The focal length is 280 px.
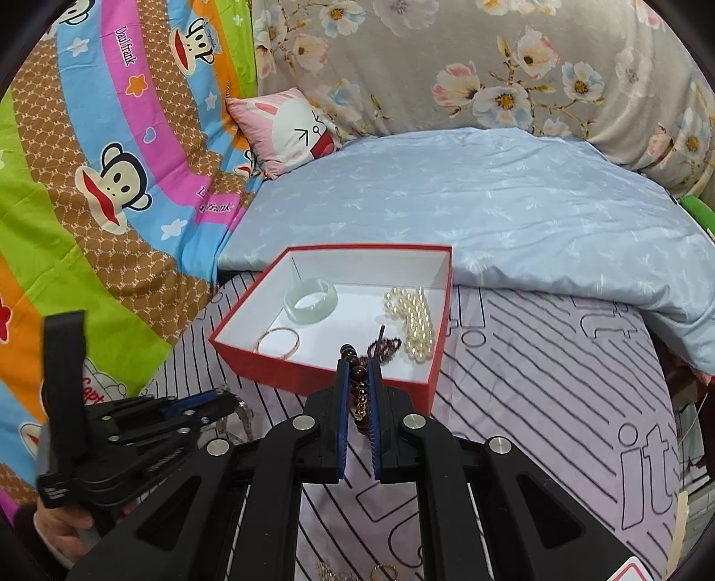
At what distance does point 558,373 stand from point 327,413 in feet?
0.811

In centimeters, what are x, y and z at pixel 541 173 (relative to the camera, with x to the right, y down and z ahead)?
(45.6, -31.7, 52.8)

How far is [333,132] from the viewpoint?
97.9cm

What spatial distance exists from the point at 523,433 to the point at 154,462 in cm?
26.4

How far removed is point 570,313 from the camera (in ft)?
0.850

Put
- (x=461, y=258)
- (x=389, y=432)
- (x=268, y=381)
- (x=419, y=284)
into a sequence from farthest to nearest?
(x=419, y=284) → (x=461, y=258) → (x=268, y=381) → (x=389, y=432)

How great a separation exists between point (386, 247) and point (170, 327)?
0.424 meters

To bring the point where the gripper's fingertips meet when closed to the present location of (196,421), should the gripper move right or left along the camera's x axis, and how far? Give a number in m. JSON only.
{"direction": "left", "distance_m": 0.105}

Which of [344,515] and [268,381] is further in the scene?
[268,381]

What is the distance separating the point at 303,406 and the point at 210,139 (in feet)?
2.645

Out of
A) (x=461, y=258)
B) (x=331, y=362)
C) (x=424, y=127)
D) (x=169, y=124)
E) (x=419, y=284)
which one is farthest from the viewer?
(x=424, y=127)

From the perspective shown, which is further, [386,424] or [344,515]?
[344,515]

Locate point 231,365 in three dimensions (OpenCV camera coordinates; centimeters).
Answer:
(-14.6, 7.4, 28.8)

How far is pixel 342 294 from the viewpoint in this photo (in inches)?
14.87

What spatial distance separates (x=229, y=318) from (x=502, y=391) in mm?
297

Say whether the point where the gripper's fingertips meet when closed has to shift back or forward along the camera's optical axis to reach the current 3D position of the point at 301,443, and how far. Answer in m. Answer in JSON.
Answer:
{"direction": "back", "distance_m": 0.061}

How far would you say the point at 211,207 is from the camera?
575 mm

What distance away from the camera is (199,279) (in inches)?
18.46

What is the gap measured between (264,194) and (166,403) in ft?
2.176

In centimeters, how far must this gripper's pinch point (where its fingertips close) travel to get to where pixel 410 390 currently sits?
7.6

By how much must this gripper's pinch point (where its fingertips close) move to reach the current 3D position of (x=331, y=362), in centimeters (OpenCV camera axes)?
(-3.0, 3.0, 16.5)

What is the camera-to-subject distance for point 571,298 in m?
0.277

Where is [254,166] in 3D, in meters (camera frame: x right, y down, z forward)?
(-0.357, -0.463, 0.827)

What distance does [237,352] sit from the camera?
25.0 cm

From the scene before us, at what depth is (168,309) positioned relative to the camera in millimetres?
448

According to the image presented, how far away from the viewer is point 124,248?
1.231 feet

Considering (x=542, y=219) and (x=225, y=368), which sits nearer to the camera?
(x=225, y=368)
